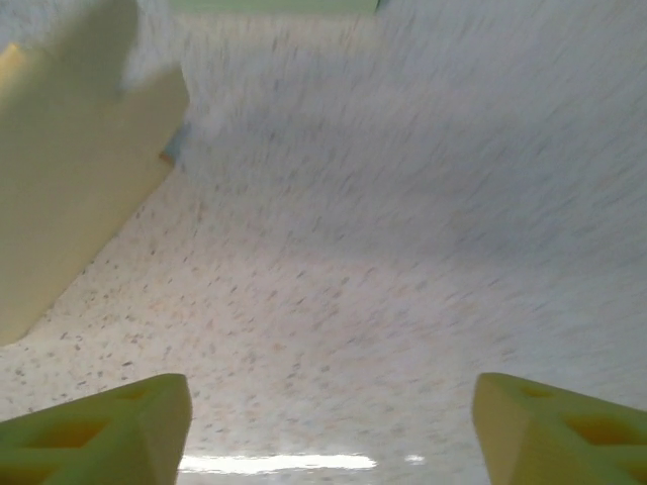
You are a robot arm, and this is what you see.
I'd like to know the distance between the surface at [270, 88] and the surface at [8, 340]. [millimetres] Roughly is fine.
231 mm
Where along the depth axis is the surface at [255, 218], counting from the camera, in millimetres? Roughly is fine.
264 mm
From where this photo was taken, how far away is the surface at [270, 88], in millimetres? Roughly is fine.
277 mm
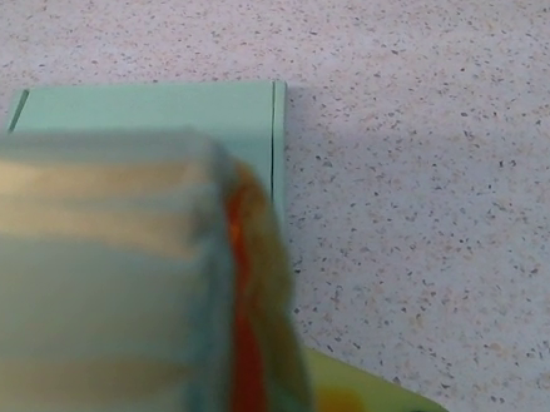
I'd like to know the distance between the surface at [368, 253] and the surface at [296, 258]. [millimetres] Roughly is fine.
36 mm
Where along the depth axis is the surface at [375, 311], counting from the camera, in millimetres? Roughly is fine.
236 mm
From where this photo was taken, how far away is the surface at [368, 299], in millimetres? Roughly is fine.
239 mm
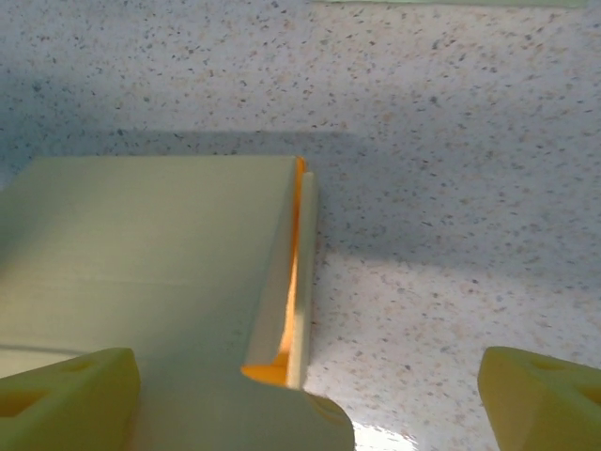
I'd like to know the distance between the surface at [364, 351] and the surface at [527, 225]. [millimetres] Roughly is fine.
107 mm
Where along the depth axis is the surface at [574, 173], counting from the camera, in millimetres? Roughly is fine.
187 mm
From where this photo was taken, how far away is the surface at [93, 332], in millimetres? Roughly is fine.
117 mm
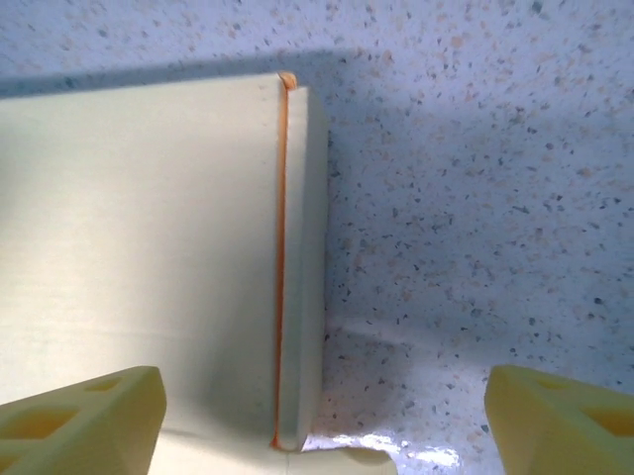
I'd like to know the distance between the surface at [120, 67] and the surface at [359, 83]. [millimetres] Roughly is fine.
104 mm
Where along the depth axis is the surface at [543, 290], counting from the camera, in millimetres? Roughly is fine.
129 mm
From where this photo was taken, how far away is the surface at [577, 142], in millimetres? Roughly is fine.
127 mm
